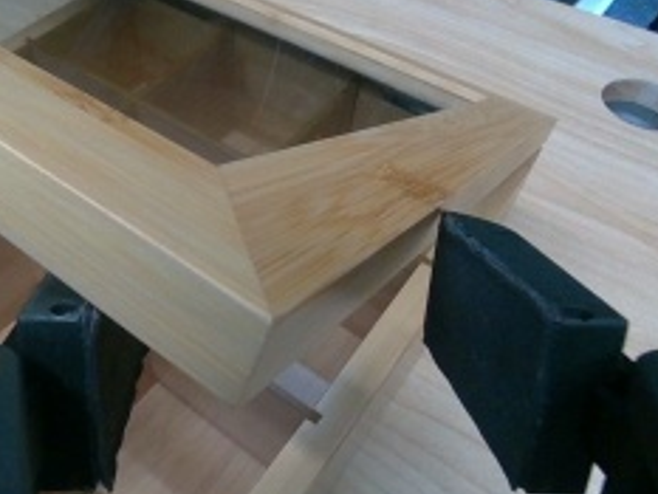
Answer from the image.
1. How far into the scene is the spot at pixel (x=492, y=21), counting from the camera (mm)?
454
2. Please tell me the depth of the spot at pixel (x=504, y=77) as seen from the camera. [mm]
411
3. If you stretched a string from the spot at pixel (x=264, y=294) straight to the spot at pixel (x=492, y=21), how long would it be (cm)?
43.5
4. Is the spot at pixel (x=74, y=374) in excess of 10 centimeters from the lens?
No.
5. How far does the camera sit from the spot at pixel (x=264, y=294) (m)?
0.069
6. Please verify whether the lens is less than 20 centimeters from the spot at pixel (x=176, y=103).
No.
